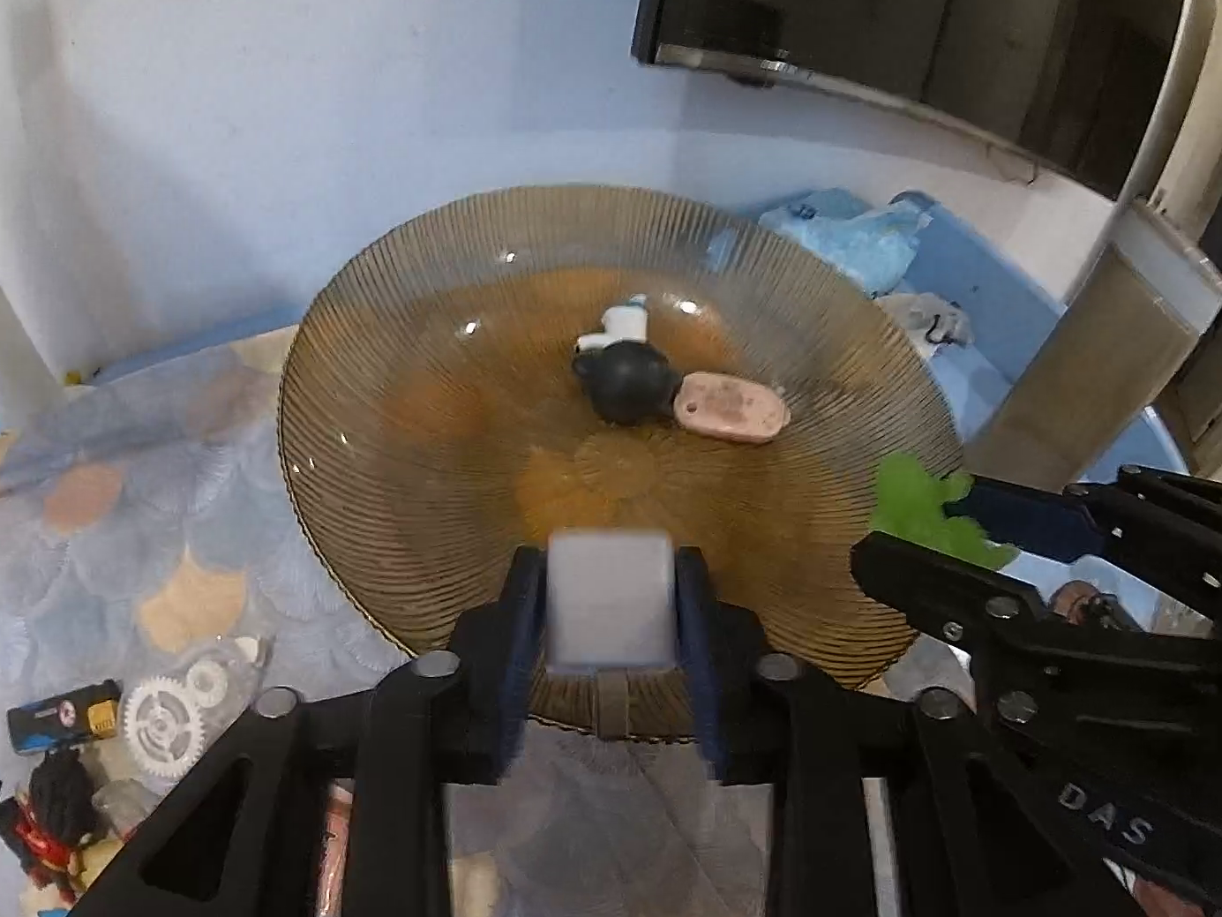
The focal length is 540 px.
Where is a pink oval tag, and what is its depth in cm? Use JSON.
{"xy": [731, 409], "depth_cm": 26.2}
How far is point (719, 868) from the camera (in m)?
0.14
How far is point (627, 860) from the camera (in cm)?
13.9
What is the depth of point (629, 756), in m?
0.17
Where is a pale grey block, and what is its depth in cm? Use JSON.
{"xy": [608, 600], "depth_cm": 10.4}
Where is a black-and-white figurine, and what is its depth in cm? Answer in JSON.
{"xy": [624, 364], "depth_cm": 25.3}
